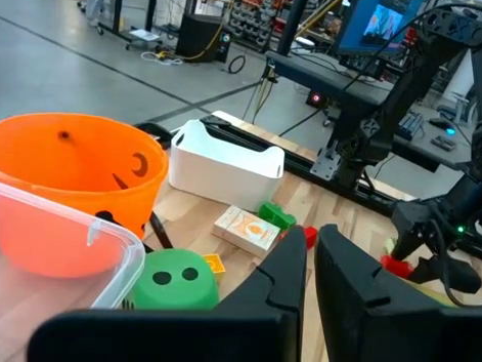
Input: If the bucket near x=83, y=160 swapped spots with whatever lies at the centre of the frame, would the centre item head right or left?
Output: left
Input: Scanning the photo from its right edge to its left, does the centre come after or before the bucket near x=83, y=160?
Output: before
